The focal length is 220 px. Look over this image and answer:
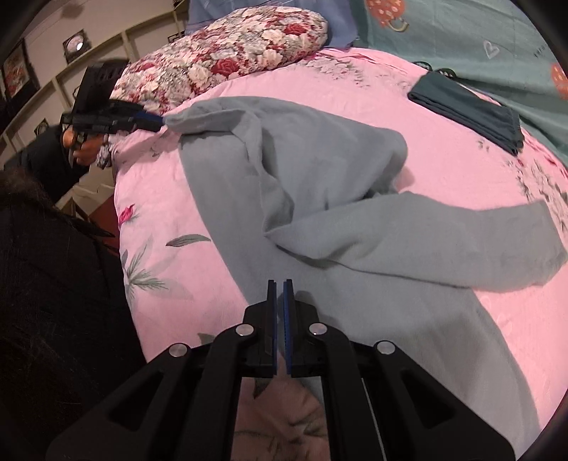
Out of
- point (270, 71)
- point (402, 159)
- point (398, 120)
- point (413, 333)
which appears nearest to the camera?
point (413, 333)

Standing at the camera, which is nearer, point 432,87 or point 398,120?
point 398,120

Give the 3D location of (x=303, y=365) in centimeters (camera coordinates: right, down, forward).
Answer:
(0.8, 4.9, 6.8)

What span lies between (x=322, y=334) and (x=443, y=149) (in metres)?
0.292

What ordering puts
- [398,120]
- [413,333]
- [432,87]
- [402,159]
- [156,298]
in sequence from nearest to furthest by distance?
[413,333]
[156,298]
[402,159]
[398,120]
[432,87]

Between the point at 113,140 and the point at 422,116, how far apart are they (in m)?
0.628

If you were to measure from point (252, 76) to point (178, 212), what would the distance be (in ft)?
1.635

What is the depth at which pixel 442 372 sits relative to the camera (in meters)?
0.089

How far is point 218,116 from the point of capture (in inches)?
10.14

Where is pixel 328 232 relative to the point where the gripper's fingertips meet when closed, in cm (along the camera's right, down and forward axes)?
(2.9, -3.6, 0.8)

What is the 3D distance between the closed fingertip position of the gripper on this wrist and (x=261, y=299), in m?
0.017

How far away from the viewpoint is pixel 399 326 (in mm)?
116

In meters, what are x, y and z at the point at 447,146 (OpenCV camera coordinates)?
(0.235, -0.120, 0.225)

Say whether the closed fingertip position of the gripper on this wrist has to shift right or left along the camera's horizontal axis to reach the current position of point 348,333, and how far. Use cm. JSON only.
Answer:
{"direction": "right", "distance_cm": 4.0}

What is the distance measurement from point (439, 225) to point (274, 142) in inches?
7.18

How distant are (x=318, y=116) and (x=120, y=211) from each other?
26.0cm

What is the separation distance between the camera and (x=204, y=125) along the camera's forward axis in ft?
0.897

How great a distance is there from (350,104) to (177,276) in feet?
1.176

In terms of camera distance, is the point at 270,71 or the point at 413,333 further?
the point at 270,71

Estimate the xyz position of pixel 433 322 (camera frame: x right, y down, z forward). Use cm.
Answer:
(10.4, 6.2, 11.2)

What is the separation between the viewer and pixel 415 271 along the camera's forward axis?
12.9cm

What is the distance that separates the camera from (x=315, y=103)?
32.6 centimetres

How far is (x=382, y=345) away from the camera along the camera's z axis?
7.2cm

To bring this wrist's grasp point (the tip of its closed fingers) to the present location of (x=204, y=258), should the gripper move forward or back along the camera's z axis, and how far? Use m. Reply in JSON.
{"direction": "forward", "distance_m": 0.033}

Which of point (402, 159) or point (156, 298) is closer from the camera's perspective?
point (156, 298)

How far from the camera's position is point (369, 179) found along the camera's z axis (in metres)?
0.153

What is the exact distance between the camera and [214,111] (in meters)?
0.257
